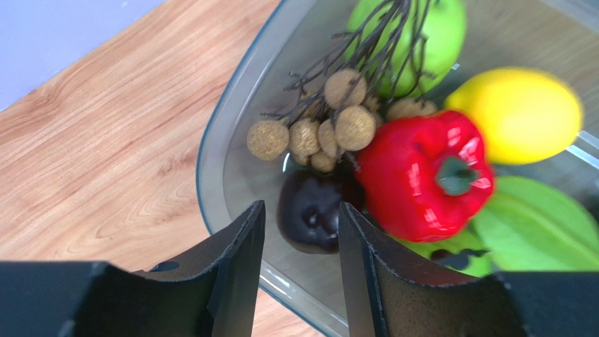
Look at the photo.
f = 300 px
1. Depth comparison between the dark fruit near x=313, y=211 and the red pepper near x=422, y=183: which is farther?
the dark fruit
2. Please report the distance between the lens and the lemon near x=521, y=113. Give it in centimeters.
about 19.1cm
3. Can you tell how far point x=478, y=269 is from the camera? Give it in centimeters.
about 17.4cm
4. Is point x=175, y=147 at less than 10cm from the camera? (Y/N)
N
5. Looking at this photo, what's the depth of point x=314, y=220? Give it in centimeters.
about 19.2cm
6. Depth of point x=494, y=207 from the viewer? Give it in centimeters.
about 19.8cm
